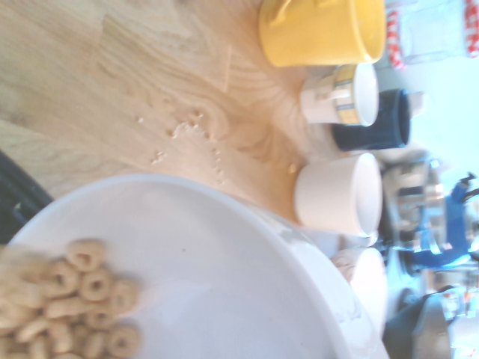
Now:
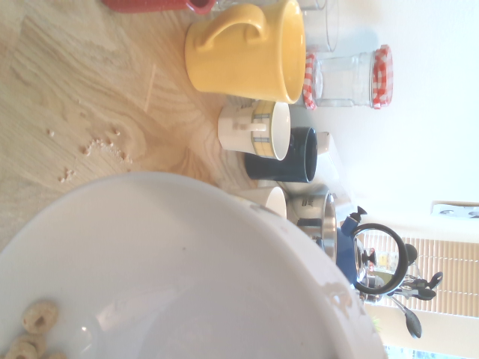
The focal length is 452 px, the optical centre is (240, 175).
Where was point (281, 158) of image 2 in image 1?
[369, 124]
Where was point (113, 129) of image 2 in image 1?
[196, 112]
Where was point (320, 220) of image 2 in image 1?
[423, 187]
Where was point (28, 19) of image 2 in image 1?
[108, 17]
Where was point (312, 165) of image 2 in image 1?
[407, 129]
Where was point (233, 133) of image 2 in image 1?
[315, 104]
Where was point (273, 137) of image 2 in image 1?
[358, 102]
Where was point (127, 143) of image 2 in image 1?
[210, 124]
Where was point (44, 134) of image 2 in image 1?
[134, 121]
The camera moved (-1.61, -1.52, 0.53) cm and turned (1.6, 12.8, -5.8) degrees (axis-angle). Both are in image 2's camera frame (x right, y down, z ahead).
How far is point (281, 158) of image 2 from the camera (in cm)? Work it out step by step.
In image 1: (369, 124)
Lens distortion: small
Without the rotation = (369, 124) rotated by (-1.6, -12.8, 5.8) degrees = (268, 146)
Parallax in x = 268 - 281 = -13 px
Pixels from centre = 268 - 240 = 28 px
Depth = (focal length * move right - pixels from centre * move ahead) / parallax = (452 * (-1.61) - 28 * 0.53) / (-13) = (-727.72 - 14.84) / (-13) = -742.56 / (-13) = 57.1 cm
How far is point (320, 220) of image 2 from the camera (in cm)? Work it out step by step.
In image 1: (423, 187)
Lens distortion: small
Without the rotation = (423, 187) rotated by (-1.6, -12.8, 5.8) degrees = (311, 211)
Parallax in x = 311 - 320 = -9 px, too small to triangulate
Depth ≈ 77.3 cm
